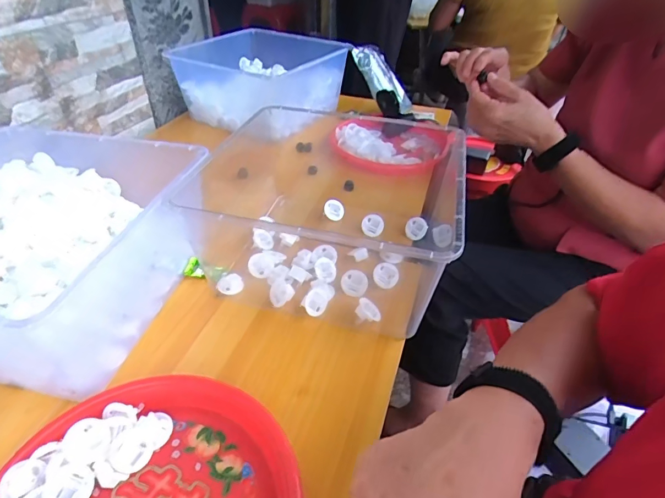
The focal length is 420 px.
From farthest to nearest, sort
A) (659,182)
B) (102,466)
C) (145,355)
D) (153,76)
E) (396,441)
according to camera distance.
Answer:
(153,76) → (659,182) → (145,355) → (102,466) → (396,441)

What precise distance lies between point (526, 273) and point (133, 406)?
0.540 m

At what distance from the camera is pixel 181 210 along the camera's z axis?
0.534 metres

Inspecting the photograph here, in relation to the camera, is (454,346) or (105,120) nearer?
(454,346)

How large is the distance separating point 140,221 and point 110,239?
0.041 meters

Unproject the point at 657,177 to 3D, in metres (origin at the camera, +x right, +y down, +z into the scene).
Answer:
(0.462, -0.101, 0.591)

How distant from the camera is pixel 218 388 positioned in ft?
1.278

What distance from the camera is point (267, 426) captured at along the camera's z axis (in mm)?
365

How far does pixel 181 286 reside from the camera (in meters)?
0.506

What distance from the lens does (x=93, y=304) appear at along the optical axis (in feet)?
1.480

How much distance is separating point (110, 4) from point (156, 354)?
60.8 cm

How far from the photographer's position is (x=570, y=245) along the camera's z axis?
26.44 inches

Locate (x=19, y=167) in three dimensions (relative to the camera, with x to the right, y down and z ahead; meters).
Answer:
(-0.390, -0.101, 0.518)

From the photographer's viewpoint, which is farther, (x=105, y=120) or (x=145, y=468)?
(x=105, y=120)

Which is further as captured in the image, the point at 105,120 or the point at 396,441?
the point at 105,120

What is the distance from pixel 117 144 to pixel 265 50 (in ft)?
1.632

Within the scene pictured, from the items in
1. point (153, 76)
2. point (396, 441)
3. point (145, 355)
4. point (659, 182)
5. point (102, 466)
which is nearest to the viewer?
point (396, 441)

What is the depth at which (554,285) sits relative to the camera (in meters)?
0.612

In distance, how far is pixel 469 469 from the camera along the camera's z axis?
210 mm

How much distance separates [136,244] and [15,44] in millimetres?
354

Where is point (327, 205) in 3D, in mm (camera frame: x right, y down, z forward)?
(-7, -65, 622)

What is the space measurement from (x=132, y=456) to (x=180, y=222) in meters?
0.283

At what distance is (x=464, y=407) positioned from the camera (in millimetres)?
233
